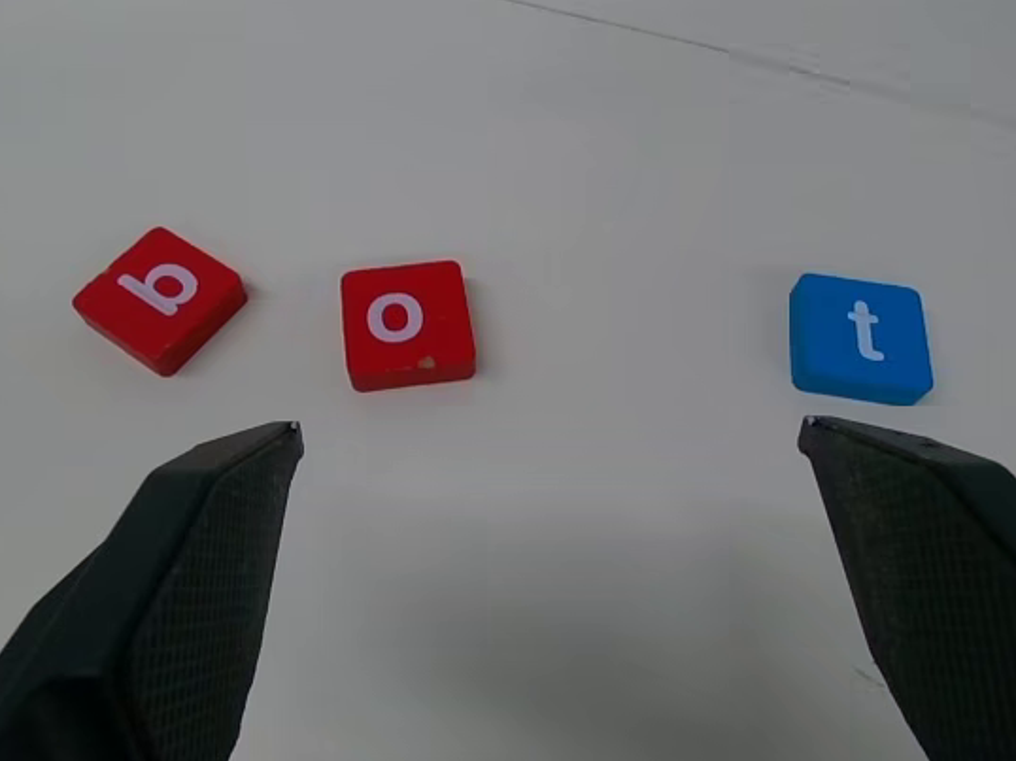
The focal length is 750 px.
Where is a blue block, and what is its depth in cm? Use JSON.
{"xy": [858, 333], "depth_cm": 18.0}
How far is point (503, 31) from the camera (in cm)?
25.4
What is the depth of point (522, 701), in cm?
12.6
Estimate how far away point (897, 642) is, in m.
0.080
